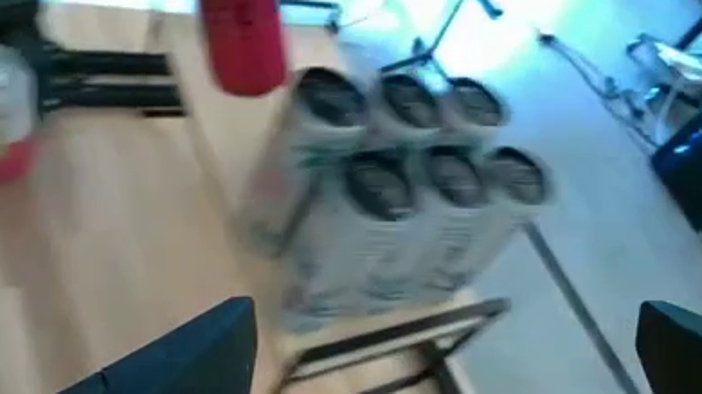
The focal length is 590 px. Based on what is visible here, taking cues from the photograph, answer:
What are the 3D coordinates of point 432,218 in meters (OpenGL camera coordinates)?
(0.054, -0.014, -0.378)

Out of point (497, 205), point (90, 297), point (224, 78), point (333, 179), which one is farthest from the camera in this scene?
point (90, 297)

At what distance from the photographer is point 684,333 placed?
0.087m

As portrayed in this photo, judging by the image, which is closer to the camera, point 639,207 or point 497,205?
point 497,205

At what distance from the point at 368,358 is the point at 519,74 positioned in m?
2.726

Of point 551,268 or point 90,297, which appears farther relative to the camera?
point 551,268

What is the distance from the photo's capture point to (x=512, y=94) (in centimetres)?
277.4

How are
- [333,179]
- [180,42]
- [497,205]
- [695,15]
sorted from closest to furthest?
[333,179]
[497,205]
[180,42]
[695,15]

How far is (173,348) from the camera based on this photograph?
8.3 centimetres

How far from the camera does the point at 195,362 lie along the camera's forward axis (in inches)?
3.15

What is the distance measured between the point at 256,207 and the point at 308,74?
0.373 feet

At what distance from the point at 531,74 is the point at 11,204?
9.133ft

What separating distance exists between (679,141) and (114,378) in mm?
3164

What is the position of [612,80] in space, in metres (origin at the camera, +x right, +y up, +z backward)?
(1.531, 0.685, -3.287)

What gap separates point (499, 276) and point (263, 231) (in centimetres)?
165.2

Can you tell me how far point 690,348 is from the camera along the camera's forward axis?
85mm

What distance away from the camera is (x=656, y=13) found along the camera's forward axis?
431.1 centimetres

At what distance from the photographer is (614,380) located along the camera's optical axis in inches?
73.97

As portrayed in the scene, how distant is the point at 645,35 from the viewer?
3597 millimetres

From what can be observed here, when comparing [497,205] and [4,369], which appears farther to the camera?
[4,369]

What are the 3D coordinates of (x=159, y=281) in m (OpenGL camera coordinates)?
(-0.189, -0.085, -0.597)

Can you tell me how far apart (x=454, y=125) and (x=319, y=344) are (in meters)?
0.195

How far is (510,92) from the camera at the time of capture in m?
2.779
